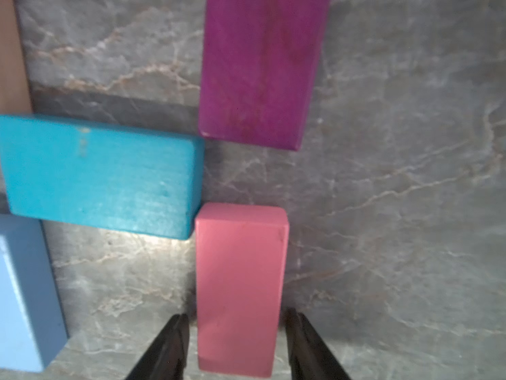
The pink block at pixel (242,233): nearer than 5in to the end effector's fingertips?
A) Yes
B) No
-> A
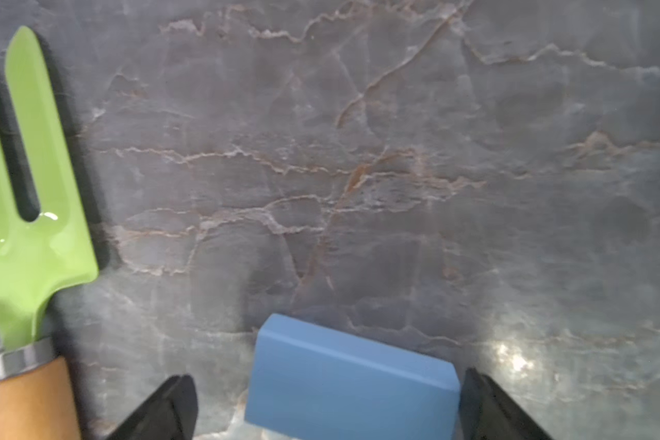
The wooden handle at pixel (35,432): nearer than 7in to the end effector's fingertips?
A) No
B) Yes
-> B
